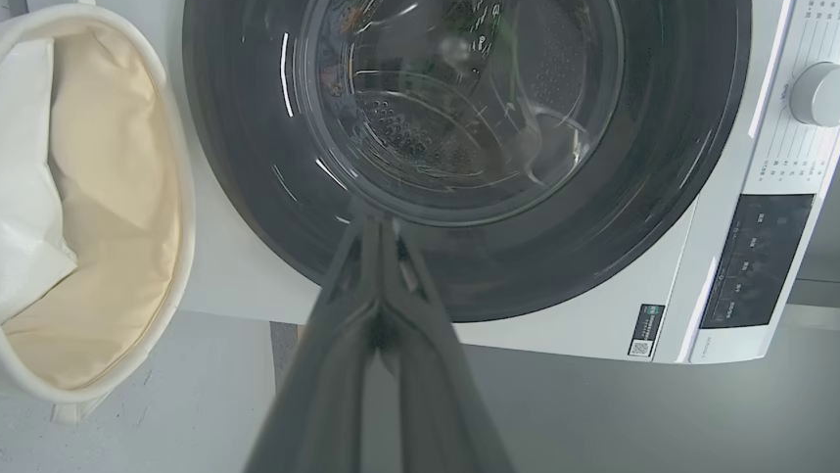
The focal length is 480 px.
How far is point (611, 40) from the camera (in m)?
0.442
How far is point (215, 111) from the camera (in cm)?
47.5
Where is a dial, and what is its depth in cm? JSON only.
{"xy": [823, 93], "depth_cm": 36.2}
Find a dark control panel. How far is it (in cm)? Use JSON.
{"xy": [752, 257], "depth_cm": 44.0}
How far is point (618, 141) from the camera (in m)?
0.458
